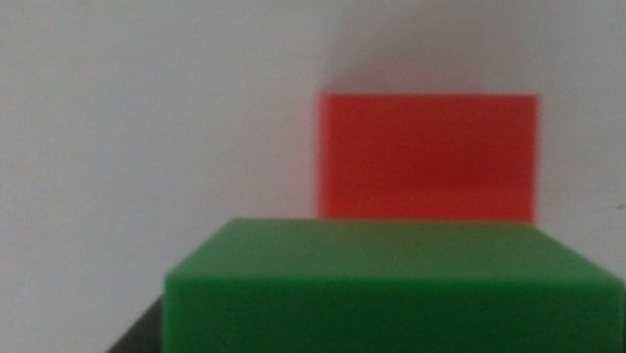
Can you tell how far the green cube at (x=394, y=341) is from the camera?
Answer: 0.099 m.
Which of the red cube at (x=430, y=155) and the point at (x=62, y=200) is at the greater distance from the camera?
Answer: The point at (x=62, y=200).
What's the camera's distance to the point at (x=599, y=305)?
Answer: 0.101 m.
